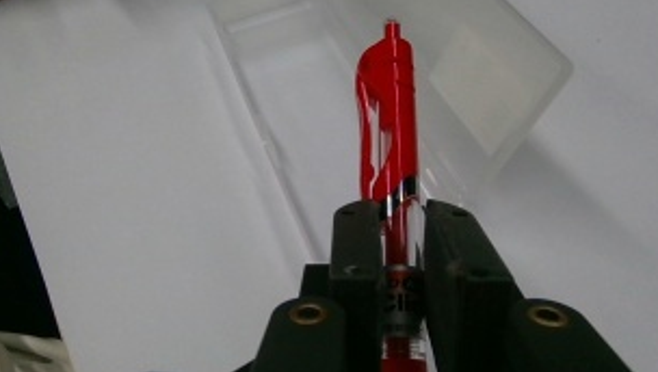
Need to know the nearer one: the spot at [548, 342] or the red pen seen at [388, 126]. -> spot at [548, 342]
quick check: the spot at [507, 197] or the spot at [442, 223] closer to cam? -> spot at [442, 223]
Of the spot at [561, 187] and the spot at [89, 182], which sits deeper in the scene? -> spot at [89, 182]
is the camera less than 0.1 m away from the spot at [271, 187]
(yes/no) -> No
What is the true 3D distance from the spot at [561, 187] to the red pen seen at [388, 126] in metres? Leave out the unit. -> 0.156
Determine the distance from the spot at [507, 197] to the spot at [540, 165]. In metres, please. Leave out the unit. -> 0.027
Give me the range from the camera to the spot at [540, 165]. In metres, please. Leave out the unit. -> 0.235
